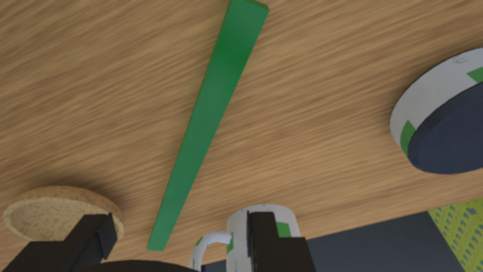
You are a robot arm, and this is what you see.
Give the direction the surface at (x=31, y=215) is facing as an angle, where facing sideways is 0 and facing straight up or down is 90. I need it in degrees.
45
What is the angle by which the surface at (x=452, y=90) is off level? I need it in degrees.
90
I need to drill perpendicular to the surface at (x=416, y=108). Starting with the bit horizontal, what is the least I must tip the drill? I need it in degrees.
0
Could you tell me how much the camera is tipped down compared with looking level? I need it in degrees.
45
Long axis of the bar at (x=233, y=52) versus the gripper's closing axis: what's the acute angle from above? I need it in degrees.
69
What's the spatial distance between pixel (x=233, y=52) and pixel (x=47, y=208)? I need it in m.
0.22
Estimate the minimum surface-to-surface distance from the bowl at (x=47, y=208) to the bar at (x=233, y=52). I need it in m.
0.03
